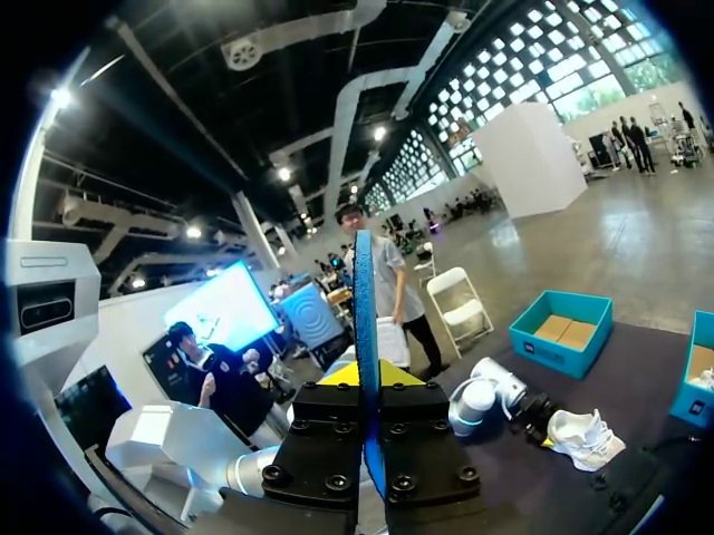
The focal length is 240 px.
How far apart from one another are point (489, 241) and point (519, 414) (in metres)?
5.406

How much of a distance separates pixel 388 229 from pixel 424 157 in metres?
2.781

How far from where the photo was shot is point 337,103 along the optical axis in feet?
14.931

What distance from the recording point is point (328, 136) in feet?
18.663

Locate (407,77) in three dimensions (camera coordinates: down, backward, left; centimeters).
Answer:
(-503.1, -439.5, -89.4)

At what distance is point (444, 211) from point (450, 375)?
24.127 feet

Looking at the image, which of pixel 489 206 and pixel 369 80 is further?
pixel 489 206

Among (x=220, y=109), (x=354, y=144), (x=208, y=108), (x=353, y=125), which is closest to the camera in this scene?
(x=208, y=108)

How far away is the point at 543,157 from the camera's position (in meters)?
3.844

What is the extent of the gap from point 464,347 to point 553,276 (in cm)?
156.7

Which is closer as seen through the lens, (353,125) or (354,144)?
(353,125)

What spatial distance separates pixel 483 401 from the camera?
52.4cm

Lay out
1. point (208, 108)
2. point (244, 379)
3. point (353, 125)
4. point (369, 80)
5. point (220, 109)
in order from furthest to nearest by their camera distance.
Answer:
1. point (353, 125)
2. point (369, 80)
3. point (220, 109)
4. point (208, 108)
5. point (244, 379)

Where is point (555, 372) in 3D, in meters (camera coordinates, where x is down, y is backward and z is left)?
(0.362, -0.610, -0.666)

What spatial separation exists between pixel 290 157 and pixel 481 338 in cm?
652.4

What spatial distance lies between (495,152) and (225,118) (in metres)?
6.530

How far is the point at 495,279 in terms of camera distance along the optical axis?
3.358 m

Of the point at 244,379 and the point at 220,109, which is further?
the point at 220,109

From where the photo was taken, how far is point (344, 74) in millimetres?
3730

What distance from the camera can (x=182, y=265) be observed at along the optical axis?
5648 mm

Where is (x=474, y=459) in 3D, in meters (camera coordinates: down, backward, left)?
(0.574, -0.504, -0.315)

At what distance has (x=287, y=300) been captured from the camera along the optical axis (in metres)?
3.189

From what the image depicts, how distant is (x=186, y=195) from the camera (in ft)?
14.362
